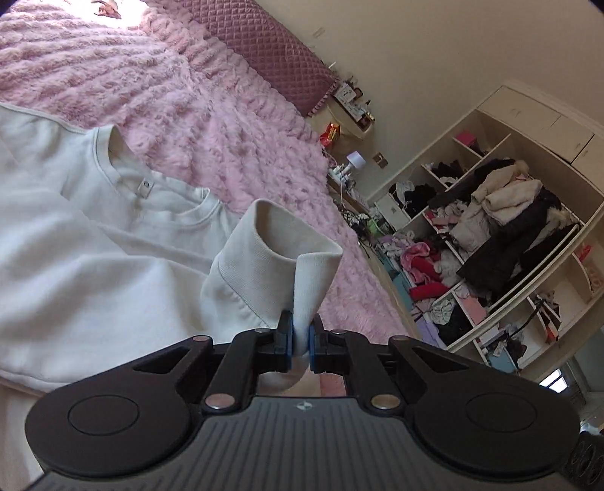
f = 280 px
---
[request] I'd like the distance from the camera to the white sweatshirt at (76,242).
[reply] 0.16 metres
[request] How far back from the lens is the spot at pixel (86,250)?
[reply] 0.17 metres
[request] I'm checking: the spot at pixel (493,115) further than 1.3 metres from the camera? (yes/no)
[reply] yes
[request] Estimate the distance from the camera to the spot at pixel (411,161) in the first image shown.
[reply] 2.60 metres
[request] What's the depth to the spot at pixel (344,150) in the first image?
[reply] 2.01 metres
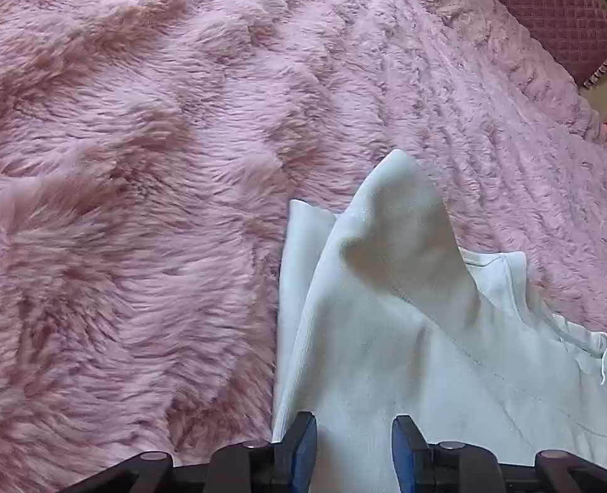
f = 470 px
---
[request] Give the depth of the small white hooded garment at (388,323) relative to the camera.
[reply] 0.20 metres
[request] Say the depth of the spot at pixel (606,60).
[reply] 1.54 metres
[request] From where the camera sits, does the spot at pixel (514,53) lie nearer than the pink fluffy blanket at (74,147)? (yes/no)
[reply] no
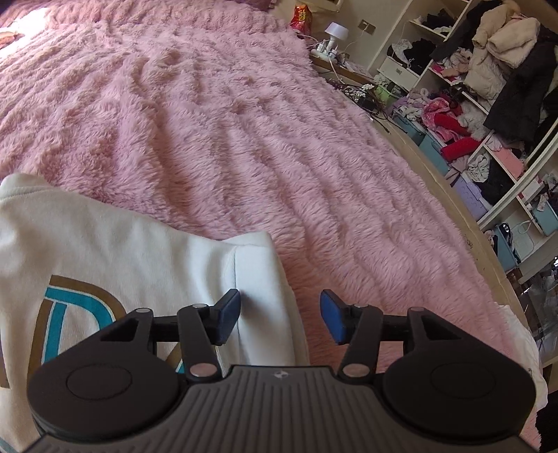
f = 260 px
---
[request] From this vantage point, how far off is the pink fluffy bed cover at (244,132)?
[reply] 0.34 metres
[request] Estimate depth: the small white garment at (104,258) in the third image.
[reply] 0.15 metres
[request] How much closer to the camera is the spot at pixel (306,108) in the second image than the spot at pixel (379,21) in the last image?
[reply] 1.27 metres
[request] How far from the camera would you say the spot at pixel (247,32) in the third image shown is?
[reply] 0.88 metres
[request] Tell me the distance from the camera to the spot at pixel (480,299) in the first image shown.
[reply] 1.74 metres
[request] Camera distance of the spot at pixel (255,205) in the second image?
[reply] 0.21 metres
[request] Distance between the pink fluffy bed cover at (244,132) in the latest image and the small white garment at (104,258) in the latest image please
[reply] 0.26 metres
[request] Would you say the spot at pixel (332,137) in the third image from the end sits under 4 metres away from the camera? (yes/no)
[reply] yes
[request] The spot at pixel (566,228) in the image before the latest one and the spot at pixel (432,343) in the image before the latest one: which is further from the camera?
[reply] the spot at pixel (566,228) in the image before the latest one
